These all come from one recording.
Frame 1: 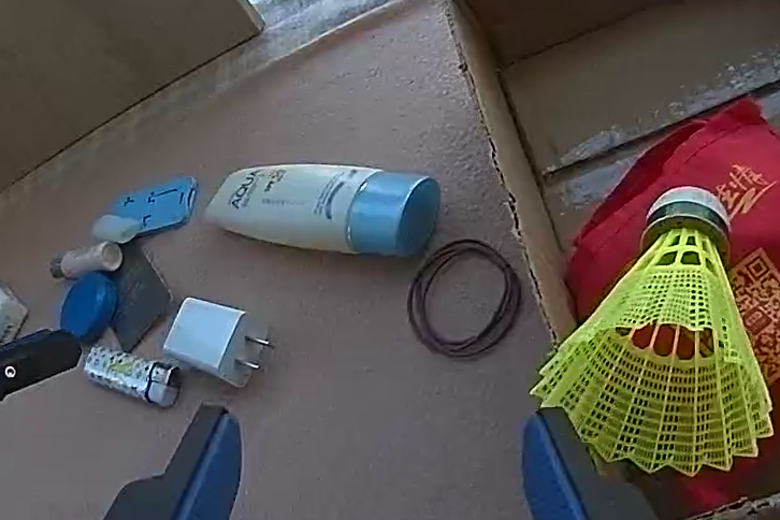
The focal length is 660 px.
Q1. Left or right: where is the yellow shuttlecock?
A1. Right.

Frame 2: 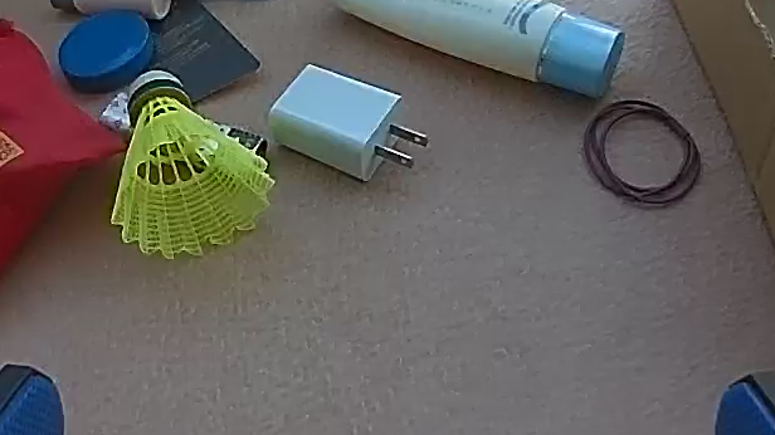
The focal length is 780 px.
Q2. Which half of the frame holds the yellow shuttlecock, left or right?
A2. Left.

